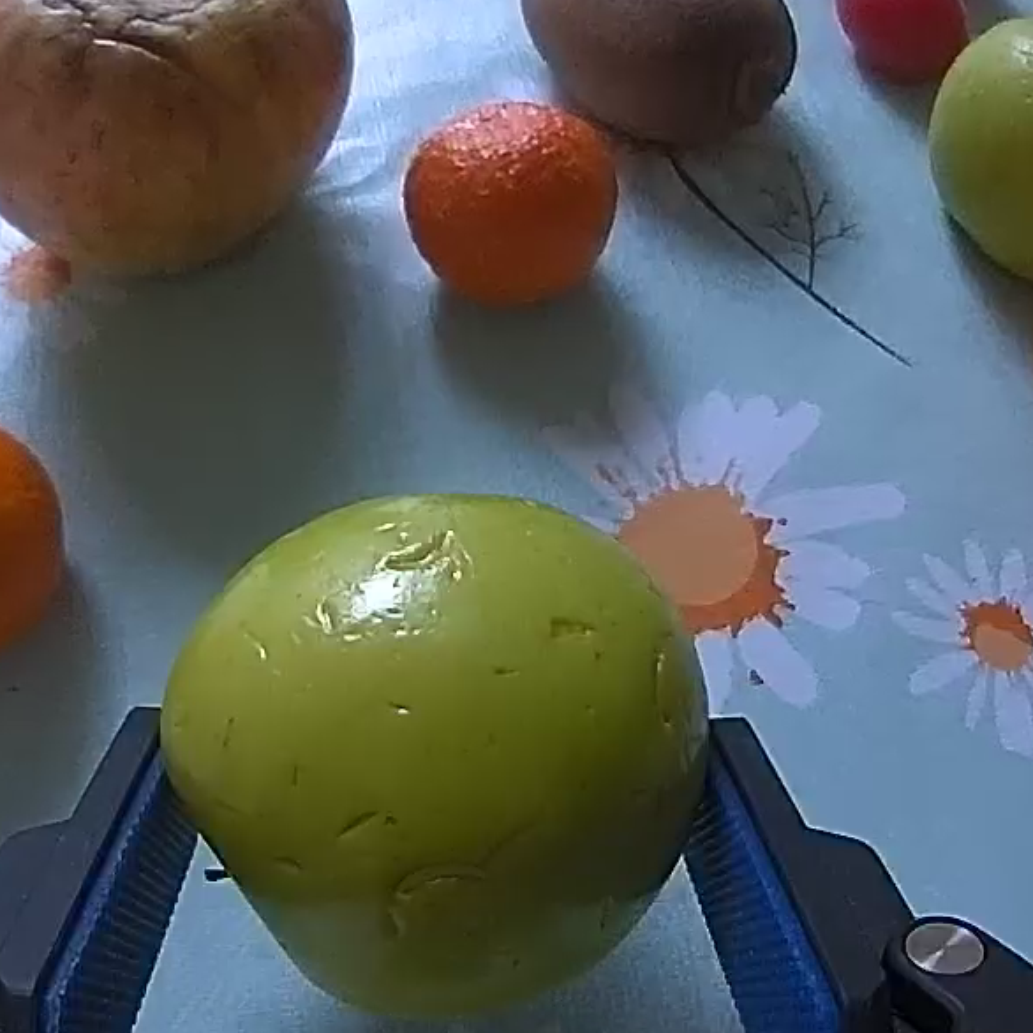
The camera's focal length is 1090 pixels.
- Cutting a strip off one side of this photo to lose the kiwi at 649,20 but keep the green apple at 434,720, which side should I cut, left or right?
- Right
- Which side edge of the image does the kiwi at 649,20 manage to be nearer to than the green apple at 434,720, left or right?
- Right
